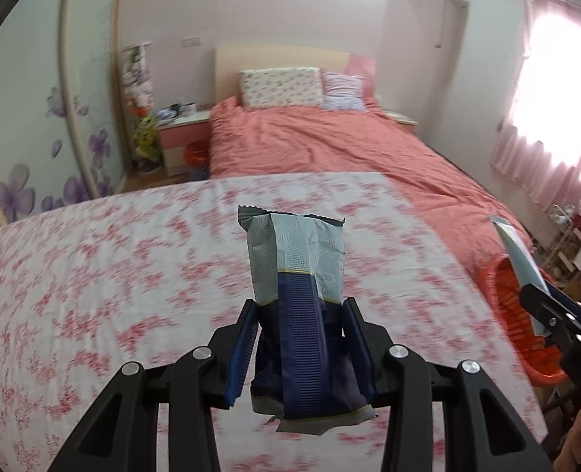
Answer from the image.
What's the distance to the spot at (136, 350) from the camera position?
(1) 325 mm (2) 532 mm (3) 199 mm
3
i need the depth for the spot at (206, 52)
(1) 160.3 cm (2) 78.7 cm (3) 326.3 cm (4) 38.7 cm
1
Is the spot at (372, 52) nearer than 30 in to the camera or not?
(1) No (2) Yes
1
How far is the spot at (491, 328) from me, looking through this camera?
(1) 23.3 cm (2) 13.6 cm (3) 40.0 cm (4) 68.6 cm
1
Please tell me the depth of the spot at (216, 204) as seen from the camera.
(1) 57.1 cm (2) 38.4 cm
2
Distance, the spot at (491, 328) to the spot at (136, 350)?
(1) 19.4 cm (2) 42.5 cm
2
